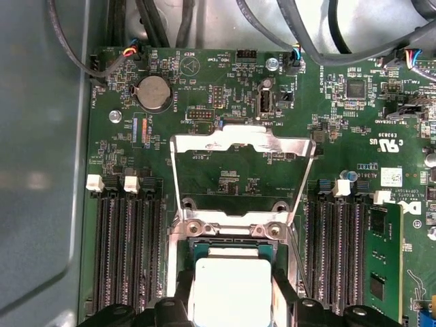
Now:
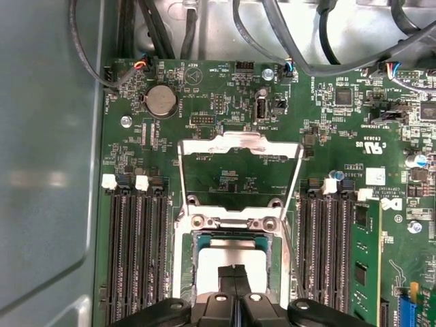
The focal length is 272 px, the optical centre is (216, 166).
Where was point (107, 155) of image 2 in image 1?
[94, 154]
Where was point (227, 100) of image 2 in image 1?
[227, 93]
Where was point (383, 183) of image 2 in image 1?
[400, 185]
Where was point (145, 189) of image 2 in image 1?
[135, 191]
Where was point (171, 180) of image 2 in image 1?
[165, 182]
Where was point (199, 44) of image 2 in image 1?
[197, 32]
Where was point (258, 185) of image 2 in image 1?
[261, 187]
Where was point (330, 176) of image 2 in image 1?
[341, 177]
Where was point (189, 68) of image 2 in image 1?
[185, 57]
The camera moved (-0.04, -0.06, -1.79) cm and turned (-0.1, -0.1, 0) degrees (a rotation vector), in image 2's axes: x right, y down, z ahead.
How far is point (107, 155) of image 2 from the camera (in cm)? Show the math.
Match in image 1: (94, 154)
Lens distortion: small
Corrected for the turn = (94, 154) rotated by (0.1, 0.1, 0) degrees = (95, 154)
Parallax in x = 95 − 107 = -12 px
Pixels from centre = 95 − 216 = -121 px
Depth = (focal length × move right − pixels from centre × move ahead) / parallax = (272 × (-0.04) − (-121) × (-1.79)) / (-12) = (-10.88 − 216.59) / (-12) = -227.47 / (-12) = 19.0 cm
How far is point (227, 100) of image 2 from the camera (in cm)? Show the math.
Match in image 1: (227, 93)
Lens distortion: small
Corrected for the turn = (227, 93) rotated by (0.1, 0.1, 0) degrees = (227, 92)
Parallax in y = 92 − 100 = -8 px, too small to triangulate
Estimated depth ≈ 18.2 cm
